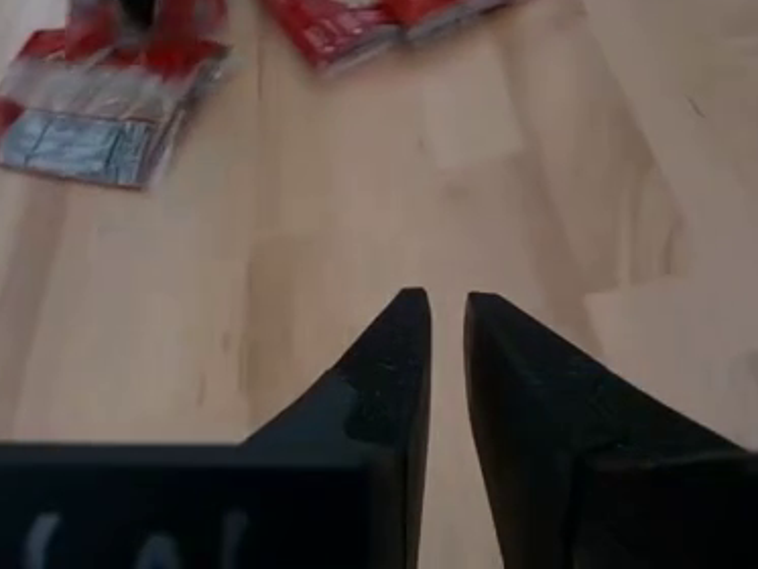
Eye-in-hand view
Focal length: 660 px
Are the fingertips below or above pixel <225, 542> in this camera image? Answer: The fingertips appear above pixel <225, 542> in the camera image.
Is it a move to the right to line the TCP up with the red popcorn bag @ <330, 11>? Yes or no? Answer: No
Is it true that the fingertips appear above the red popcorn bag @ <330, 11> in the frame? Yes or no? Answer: No.
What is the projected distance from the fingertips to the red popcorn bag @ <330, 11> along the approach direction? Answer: Something like 11.7in.
